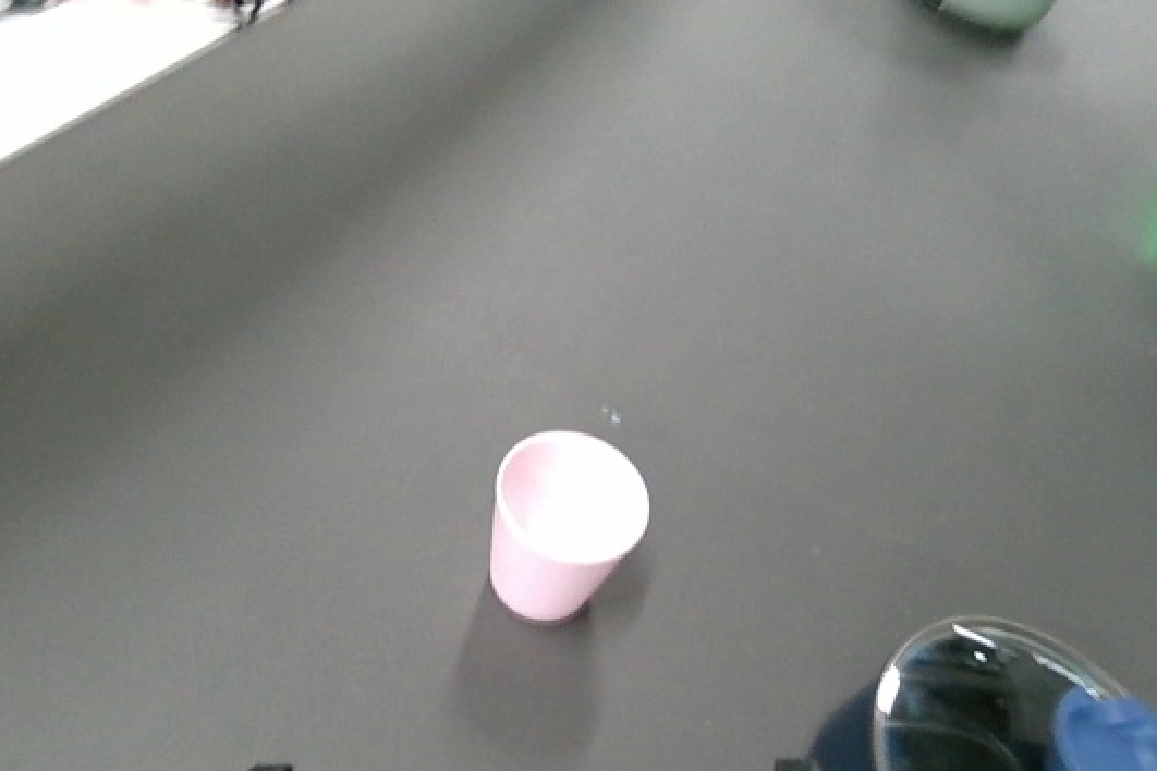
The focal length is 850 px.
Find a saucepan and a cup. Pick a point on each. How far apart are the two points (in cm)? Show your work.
Saucepan: pixel (1025, 765), depth ≈ 37.6 cm
Cup: pixel (567, 528), depth ≈ 44.3 cm
Gap in the image plane ≈ 23.2 cm
Depth gap = 44.3 − 37.6 = 6.7 cm
Straight-line distance = √(gap in the image plane² + depth gap²) = √(23.2² + 6.7²) = 24.1 cm
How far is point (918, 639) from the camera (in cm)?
40.1
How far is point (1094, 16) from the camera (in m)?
1.37
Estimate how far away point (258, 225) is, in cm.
57.5
